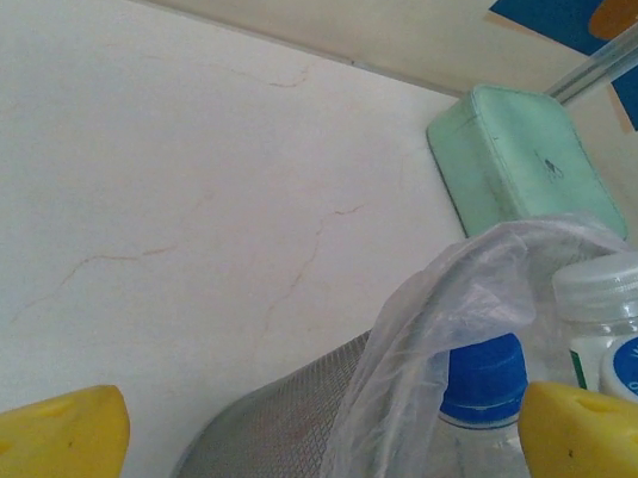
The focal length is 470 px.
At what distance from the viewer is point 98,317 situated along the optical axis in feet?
1.146

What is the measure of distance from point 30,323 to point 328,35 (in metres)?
0.496

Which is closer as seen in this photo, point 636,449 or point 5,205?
point 636,449

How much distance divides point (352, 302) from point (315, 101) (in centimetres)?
25.1

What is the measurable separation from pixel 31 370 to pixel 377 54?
0.576 meters

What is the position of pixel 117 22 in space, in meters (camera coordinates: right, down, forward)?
(-0.204, -0.219, 0.466)

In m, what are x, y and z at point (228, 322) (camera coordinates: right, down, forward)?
(-0.077, 0.071, 0.400)

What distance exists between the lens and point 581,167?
67.1cm

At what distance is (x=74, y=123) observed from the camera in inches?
15.74

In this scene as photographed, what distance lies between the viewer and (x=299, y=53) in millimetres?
590

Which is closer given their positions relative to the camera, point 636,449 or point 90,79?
point 636,449

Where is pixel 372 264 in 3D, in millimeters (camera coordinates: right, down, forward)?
(58, 27, 512)

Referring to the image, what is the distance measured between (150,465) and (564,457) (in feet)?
1.052

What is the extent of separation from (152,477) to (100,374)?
8.0cm

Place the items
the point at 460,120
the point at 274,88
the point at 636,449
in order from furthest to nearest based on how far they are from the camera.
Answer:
the point at 460,120
the point at 274,88
the point at 636,449

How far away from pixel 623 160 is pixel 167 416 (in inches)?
30.30

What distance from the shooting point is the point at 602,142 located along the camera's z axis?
77.8 centimetres

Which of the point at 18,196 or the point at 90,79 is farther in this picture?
the point at 90,79

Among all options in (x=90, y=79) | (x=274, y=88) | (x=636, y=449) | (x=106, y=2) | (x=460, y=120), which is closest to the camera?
(x=636, y=449)

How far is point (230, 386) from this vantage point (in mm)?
379

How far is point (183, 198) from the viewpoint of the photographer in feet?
1.393

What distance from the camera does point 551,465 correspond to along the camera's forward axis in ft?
0.274

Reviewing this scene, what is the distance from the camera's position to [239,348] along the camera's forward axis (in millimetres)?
396
